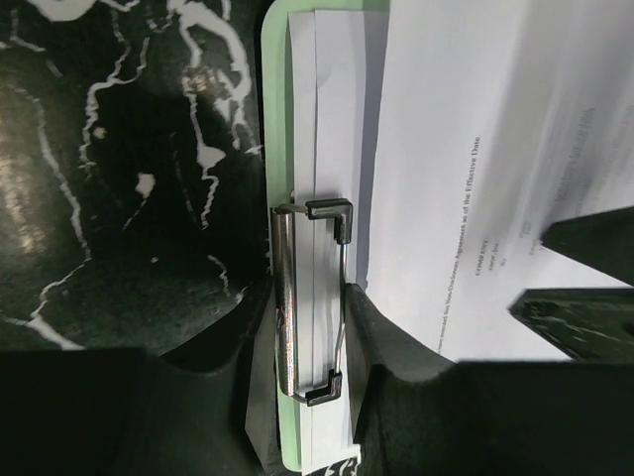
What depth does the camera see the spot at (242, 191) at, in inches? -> 5.1 inches
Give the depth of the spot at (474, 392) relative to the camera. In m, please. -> 0.035 meters
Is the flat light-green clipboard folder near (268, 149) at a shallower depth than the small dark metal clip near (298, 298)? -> yes
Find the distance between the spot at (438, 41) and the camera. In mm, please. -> 134 millimeters
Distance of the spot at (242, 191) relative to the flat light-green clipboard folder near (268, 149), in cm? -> 1.7 centimeters
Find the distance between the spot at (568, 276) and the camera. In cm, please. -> 23.2 centimeters
